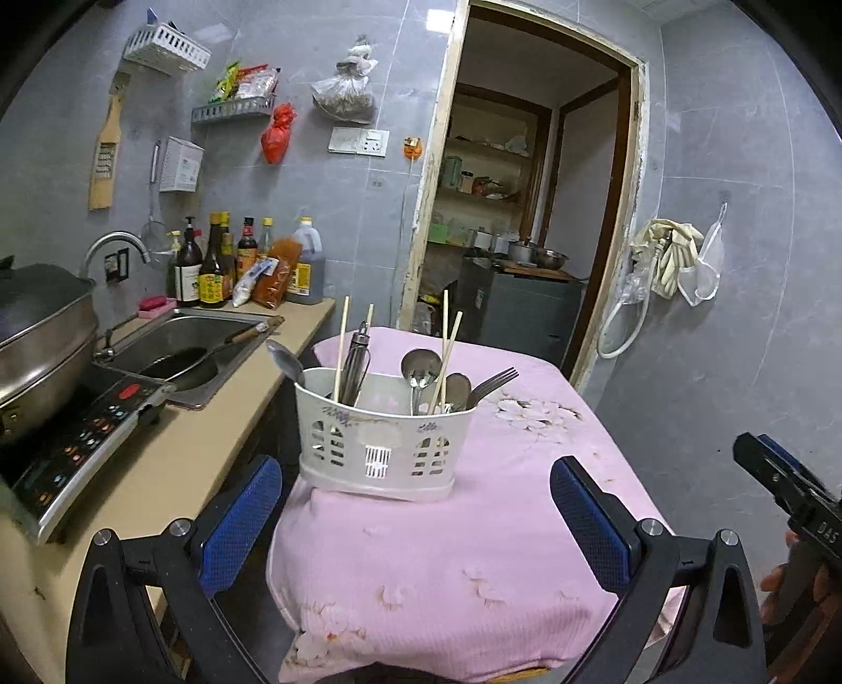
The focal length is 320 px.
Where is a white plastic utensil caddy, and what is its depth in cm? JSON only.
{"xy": [369, 447], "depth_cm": 31.1}
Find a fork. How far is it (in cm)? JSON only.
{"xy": [510, 373], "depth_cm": 31.9}
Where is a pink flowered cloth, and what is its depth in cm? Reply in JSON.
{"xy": [478, 585], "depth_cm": 22.4}
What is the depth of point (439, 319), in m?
2.10
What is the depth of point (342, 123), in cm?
73.8
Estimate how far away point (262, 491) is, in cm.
9.0
